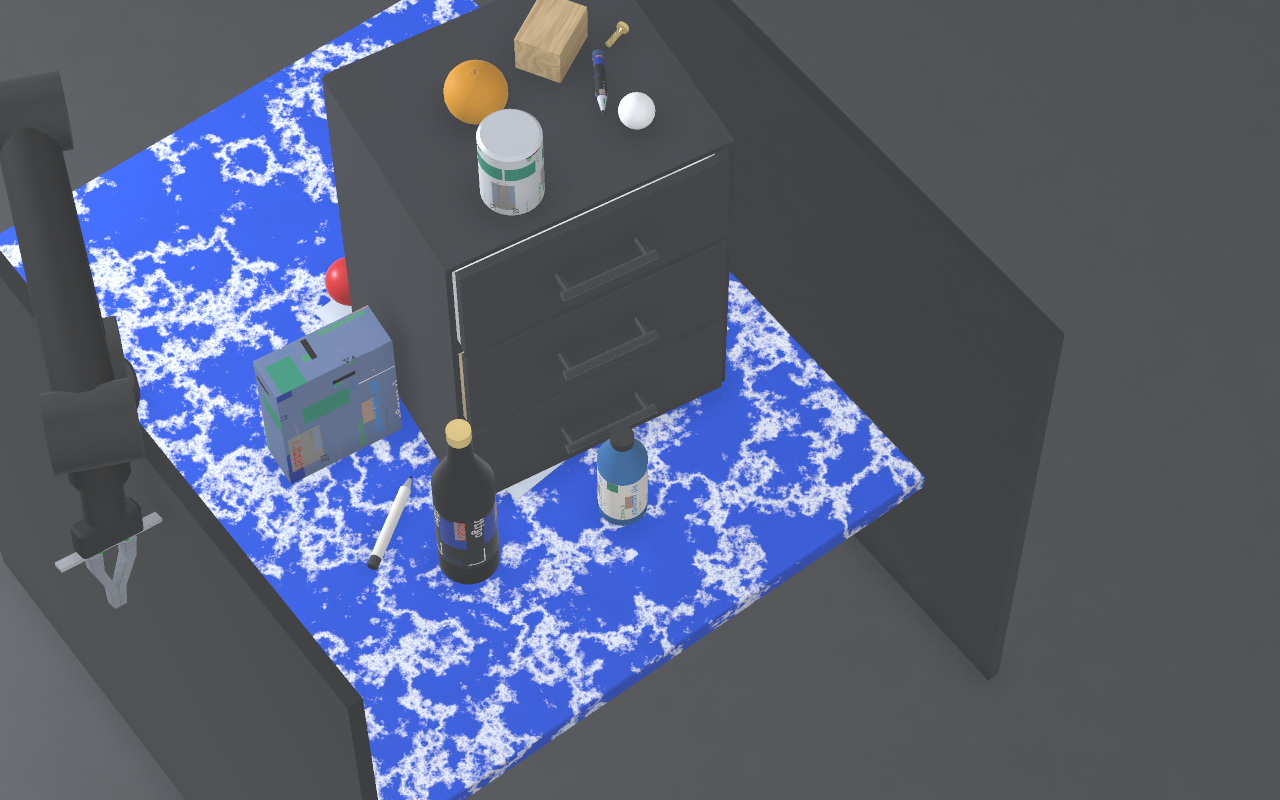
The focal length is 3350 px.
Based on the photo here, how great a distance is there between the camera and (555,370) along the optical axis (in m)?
4.04

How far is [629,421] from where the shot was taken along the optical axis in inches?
163.60

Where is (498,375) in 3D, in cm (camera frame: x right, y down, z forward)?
(-16.8, -2.9, 397.7)

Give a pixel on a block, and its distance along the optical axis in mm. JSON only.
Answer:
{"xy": [551, 38], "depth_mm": 3874}

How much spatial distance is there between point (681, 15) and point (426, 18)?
356 mm

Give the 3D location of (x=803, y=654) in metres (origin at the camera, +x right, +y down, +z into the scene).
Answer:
(0.241, 0.375, 4.940)

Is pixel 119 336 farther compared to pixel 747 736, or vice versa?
pixel 747 736

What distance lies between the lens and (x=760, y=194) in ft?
15.27

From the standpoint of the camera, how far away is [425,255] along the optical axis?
3.82 metres

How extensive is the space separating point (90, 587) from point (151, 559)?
0.48 m

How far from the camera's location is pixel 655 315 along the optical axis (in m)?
4.06

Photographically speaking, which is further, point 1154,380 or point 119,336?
point 1154,380

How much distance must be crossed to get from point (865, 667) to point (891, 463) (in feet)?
2.50

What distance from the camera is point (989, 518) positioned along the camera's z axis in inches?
181.07

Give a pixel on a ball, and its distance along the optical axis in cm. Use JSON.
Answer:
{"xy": [636, 110], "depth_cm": 383.8}

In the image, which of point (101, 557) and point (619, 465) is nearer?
point (101, 557)

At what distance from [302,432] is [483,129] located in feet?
1.90

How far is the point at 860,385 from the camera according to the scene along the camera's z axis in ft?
15.49

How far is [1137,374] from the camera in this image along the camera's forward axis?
5.20 metres
